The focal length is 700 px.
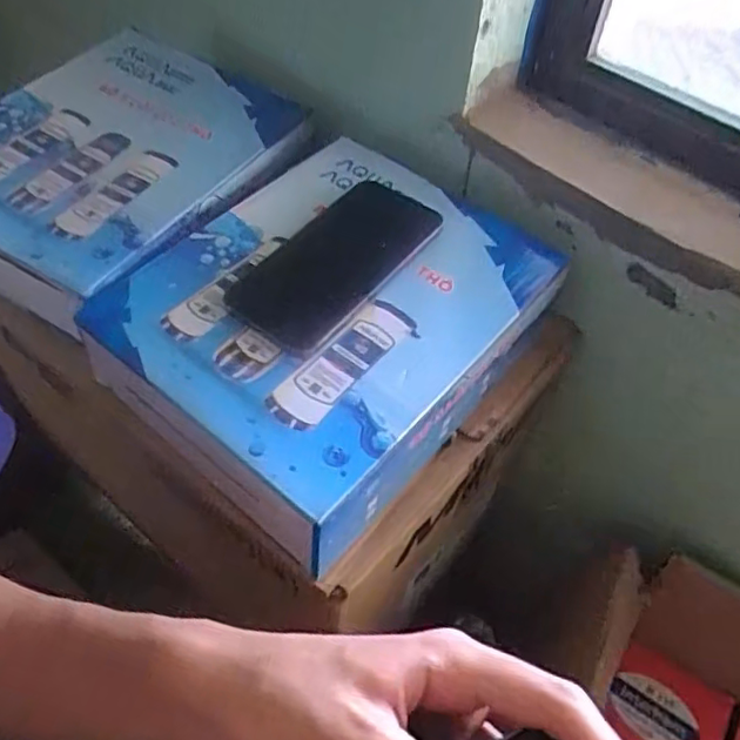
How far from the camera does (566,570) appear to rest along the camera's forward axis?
24.41 inches

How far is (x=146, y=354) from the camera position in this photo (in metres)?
0.44

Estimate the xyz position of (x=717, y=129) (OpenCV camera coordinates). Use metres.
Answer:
(0.245, -0.169, 0.482)

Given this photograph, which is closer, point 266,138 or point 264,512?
point 264,512

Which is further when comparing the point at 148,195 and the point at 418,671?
the point at 148,195

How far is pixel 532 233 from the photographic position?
0.55 metres

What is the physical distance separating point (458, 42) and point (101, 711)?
1.810 feet

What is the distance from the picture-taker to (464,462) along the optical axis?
49.5 cm

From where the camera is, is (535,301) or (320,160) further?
(320,160)

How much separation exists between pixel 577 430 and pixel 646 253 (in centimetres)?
17.6

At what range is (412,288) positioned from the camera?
47.4 cm

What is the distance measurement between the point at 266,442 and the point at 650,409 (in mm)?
316

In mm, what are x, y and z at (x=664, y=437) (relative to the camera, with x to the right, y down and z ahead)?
(233, 52, 561)

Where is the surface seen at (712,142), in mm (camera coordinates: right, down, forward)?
(243, -161, 486)

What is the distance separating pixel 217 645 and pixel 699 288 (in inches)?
15.17

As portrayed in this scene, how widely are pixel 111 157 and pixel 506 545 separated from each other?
0.49 meters

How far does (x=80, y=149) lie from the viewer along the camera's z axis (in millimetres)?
554

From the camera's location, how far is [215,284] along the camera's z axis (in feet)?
1.53

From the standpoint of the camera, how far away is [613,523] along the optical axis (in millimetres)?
646

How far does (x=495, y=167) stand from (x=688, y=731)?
532 mm

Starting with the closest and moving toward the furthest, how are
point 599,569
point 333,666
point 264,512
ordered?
1. point 333,666
2. point 264,512
3. point 599,569

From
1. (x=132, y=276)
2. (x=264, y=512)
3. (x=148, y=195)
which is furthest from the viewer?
(x=148, y=195)

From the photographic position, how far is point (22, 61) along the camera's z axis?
56.5 centimetres
